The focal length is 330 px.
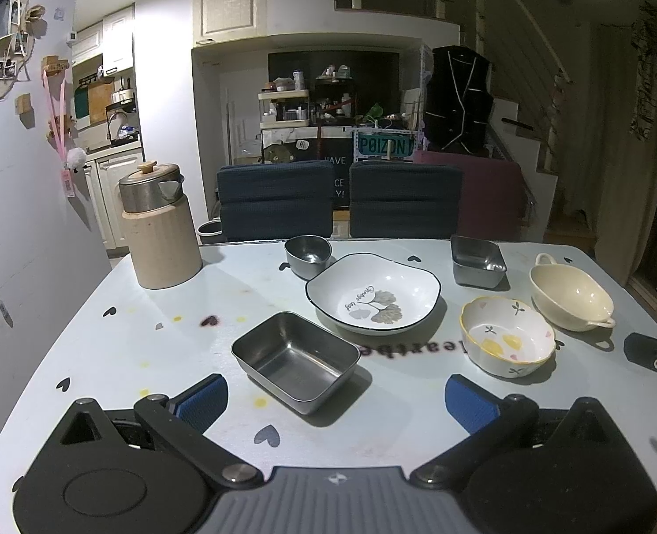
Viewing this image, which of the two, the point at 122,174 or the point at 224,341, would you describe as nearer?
the point at 224,341

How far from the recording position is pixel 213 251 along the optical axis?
0.675 meters

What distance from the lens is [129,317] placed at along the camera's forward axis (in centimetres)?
47.8

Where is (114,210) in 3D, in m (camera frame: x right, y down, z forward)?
(-1.615, -0.472, 2.104)

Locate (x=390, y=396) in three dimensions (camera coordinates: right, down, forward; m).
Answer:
(0.070, 0.146, 0.349)

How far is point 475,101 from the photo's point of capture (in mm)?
1706

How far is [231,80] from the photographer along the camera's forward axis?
2086mm

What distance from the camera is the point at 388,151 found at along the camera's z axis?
1.970m

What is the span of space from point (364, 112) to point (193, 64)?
1206mm

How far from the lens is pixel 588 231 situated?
7.429 ft

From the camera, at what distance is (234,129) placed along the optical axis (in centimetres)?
227.3

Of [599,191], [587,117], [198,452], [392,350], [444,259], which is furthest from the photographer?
[599,191]

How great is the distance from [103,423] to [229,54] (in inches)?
97.96

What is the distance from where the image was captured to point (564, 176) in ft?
6.950

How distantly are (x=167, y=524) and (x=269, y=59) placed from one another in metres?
2.494

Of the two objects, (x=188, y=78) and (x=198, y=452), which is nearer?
(x=198, y=452)

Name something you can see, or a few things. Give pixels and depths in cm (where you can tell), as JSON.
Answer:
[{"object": "rectangular steel tray", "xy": [296, 360], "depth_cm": 40.0}, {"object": "pale table", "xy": [95, 345], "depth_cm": 41.7}, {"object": "white leaf-print plate", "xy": [373, 293], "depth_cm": 52.9}, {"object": "cream handled bowl", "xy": [571, 293], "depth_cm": 49.6}, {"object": "small steel cup", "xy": [307, 254]}, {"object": "square steel dish", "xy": [477, 261]}]

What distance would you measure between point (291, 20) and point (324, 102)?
0.612 metres
